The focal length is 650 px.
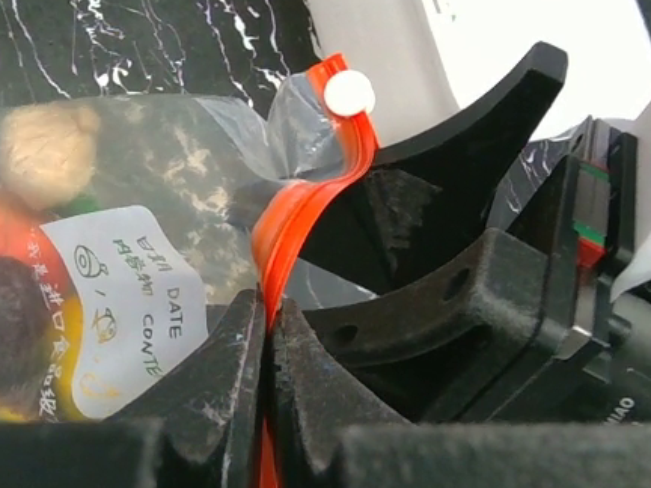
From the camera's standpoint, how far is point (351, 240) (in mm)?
224

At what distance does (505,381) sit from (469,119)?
0.294ft

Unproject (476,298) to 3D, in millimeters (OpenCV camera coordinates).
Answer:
(26, 10, 118)

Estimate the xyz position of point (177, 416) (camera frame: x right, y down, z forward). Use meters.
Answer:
(-0.018, 0.021, 0.078)

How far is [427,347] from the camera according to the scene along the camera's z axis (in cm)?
12.8

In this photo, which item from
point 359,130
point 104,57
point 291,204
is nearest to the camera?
point 291,204

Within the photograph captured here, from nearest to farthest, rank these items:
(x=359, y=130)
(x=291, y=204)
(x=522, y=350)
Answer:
(x=522, y=350) → (x=291, y=204) → (x=359, y=130)

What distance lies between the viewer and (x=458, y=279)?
129 mm

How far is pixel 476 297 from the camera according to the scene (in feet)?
0.387

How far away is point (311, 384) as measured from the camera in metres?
0.090

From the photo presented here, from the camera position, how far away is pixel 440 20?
0.409 metres

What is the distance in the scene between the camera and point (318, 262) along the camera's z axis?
0.769ft

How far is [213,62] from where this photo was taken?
474mm

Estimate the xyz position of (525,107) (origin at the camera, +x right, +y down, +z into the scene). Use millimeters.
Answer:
(54, -38, 182)

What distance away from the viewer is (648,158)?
0.481 feet

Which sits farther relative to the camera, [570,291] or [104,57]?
[104,57]

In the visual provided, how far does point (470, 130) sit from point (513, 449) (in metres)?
0.164

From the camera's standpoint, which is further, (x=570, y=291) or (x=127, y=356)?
(x=127, y=356)

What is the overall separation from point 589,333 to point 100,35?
391 millimetres

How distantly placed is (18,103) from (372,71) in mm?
248

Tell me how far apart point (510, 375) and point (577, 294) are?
0.066ft

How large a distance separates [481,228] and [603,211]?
6.9 centimetres

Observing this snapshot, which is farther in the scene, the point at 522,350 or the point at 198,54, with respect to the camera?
the point at 198,54
